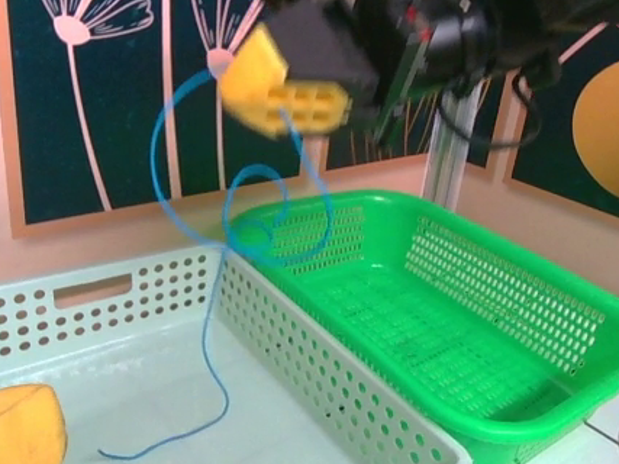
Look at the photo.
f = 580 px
Prompt: Given 100 cm, is the spot at pixel (571, 192) nearer the camera than that?
Response: Yes

Prompt: In the actual world, the spot at pixel (234, 106) is how far from the spot at pixel (395, 434) (cm)?
Response: 25.1 cm

Prompt: Could you estimate how far the spot at pixel (209, 422) is from the camera (cm)?
Response: 46.8 cm

Prompt: Say the depth of the spot at pixel (395, 434). [cm]
Response: 39.9 cm

Prompt: How far apart, point to point, are the spot at pixel (170, 363) and the spot at pixel (209, 422) (cm)?
Response: 8.1 cm

Prompt: Is the spot at pixel (234, 106) at a shallower depth than the spot at pixel (448, 202)?
Response: Yes

